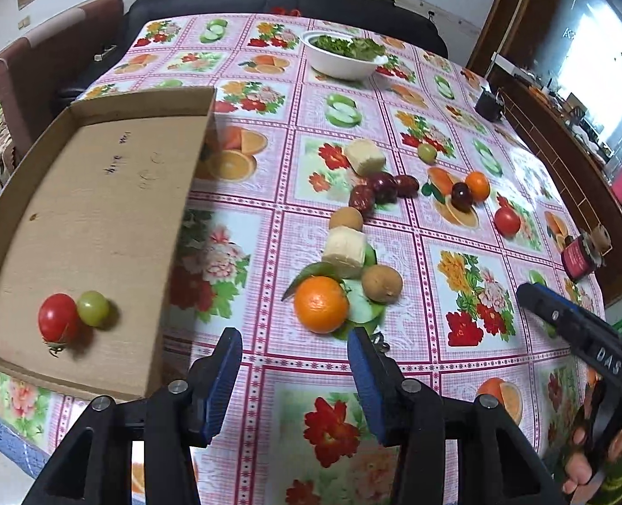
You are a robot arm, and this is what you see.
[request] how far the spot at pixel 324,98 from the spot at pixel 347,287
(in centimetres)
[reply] Roughly 27.3 centimetres in a straight line.
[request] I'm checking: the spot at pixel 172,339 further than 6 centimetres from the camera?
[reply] yep
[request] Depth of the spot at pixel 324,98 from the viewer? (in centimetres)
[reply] About 33.0 centimetres.
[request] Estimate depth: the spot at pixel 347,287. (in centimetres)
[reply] That's 19.2 centimetres.
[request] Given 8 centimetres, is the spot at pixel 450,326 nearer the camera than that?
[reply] nope
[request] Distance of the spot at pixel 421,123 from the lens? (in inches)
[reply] I'd say 13.8 inches.
